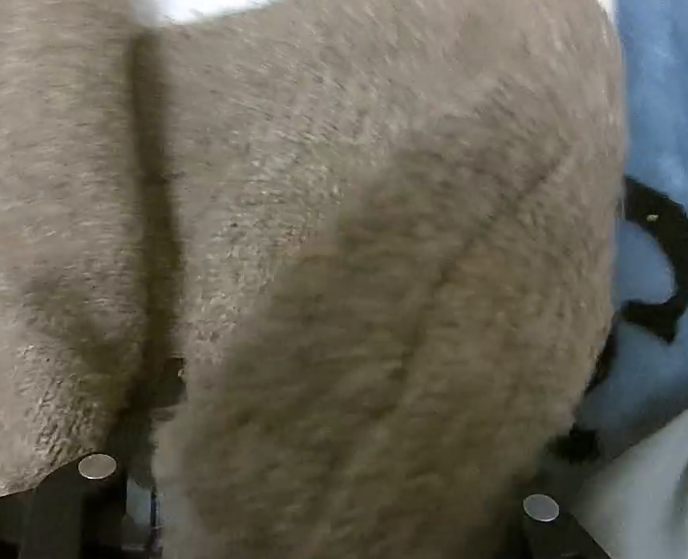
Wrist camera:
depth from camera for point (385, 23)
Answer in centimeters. ~12.6 cm
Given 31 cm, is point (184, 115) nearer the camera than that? Yes
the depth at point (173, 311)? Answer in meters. ~0.111 m
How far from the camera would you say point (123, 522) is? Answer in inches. ~2.7 in
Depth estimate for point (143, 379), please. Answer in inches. ~4.0 in
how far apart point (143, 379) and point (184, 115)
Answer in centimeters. ~7.2 cm
